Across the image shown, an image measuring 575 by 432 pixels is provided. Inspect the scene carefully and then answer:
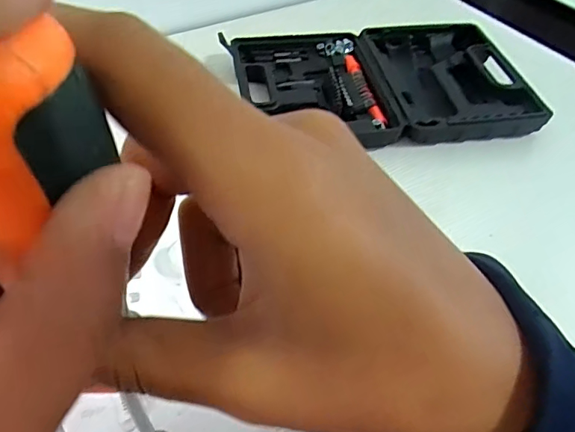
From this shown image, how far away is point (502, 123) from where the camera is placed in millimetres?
542

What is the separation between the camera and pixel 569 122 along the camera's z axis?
0.66 m

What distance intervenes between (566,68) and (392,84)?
261 millimetres

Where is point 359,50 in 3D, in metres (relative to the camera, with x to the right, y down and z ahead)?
(0.092, -0.212, 0.625)

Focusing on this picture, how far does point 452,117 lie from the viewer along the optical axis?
55.1cm

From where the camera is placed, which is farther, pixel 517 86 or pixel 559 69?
pixel 559 69

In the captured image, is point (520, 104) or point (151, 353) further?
point (520, 104)

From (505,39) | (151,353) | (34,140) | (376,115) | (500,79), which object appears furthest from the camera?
(505,39)

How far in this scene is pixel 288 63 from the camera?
0.62 meters

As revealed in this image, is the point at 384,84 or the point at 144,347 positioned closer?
the point at 144,347

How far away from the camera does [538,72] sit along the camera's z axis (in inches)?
27.62

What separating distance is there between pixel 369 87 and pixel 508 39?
1.034ft

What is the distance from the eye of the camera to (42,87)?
0.07 metres

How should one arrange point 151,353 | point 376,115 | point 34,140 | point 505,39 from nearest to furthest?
point 34,140, point 151,353, point 376,115, point 505,39

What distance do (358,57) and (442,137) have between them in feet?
0.55

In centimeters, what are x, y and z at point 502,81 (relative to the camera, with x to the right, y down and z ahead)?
(26.4, -16.6, 60.0)

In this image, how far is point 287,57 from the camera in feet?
2.09

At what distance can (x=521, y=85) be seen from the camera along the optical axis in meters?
0.58

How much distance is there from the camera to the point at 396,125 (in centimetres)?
52.4

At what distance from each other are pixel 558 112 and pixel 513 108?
0.487 feet

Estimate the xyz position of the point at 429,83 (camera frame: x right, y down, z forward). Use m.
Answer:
(0.174, -0.162, 0.596)

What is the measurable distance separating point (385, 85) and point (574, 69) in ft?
0.89
